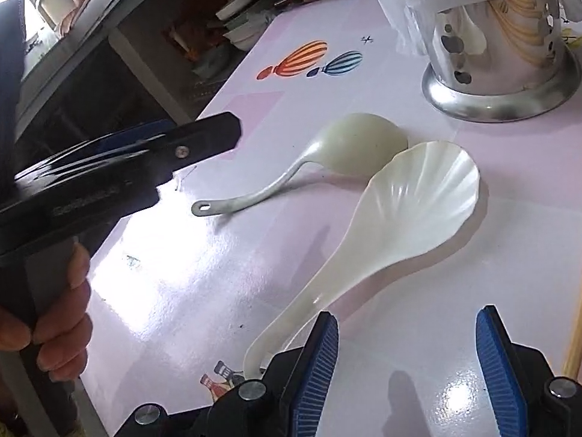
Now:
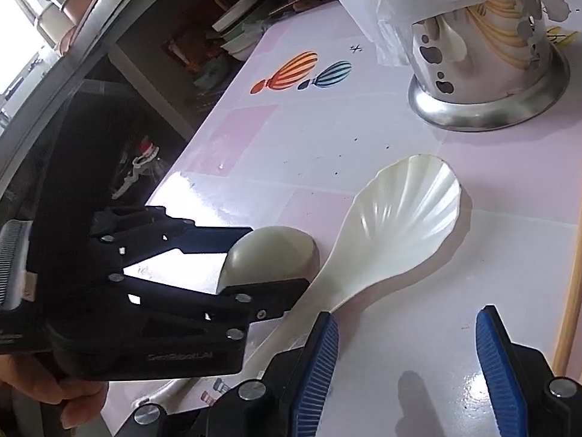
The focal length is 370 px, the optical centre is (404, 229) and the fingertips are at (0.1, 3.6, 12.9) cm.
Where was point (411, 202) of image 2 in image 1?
[429, 186]
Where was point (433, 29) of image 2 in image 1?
[456, 19]
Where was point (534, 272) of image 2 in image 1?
[550, 258]
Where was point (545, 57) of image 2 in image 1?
[560, 55]
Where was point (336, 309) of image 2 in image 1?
[349, 290]
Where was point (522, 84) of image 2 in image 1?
[537, 80]
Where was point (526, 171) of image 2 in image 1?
[540, 162]
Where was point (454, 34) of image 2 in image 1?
[475, 27]
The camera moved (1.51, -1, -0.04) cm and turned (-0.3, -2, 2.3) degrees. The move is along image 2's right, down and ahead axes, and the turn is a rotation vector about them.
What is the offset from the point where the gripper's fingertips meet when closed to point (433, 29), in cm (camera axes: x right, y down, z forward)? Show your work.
In image 1: (456, 19)
Lens distortion: too large to triangulate
Depth by eye ≈ 18.0 cm
Right of the camera ≈ 1.6 cm
Down from the camera ≈ -10.9 cm
From the fingertips = (right, down, depth) - fingertips = (1.6, -10.9, 18.0) - (0.1, 3.6, 12.9) = (1.5, -14.5, 5.1) cm
Is that point where the fingertips would close? no
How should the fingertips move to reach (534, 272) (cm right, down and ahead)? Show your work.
In image 1: (550, 258)
Lens distortion: too large to triangulate
Depth by eye ≈ 16.1 cm
Right of the camera ≈ 5.9 cm
Down from the camera ≈ 2.0 cm
From the fingertips = (right, down, depth) - fingertips = (5.9, 2.0, 16.1) - (0.1, 3.6, 12.9) = (5.8, -1.6, 3.2) cm
Is that point where the fingertips would close? no
